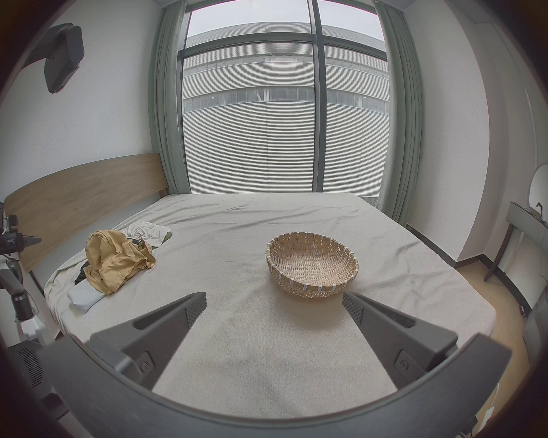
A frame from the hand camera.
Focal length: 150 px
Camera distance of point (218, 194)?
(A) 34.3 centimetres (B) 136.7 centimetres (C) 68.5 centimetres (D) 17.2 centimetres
(B) 136.7 centimetres
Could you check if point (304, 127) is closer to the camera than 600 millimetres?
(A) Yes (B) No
(B) No
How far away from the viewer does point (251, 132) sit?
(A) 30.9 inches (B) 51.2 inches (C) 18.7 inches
(B) 51.2 inches
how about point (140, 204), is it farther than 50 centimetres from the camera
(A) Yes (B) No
(A) Yes
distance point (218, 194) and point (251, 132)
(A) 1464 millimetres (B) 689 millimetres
(B) 689 millimetres
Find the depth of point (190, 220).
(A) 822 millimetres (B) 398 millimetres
(A) 822 millimetres
